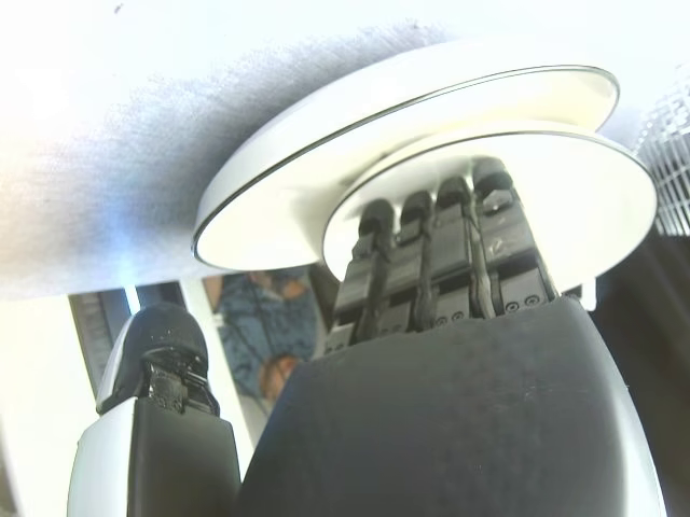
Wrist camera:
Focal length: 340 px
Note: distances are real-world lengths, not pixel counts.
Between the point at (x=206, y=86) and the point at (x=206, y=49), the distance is 1.5 centimetres.
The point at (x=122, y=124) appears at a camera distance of 10.8 centimetres.
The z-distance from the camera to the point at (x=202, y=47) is 9.3 centimetres.
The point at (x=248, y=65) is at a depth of 10.4 centimetres.
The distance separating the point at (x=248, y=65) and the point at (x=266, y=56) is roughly 0.6 centimetres.
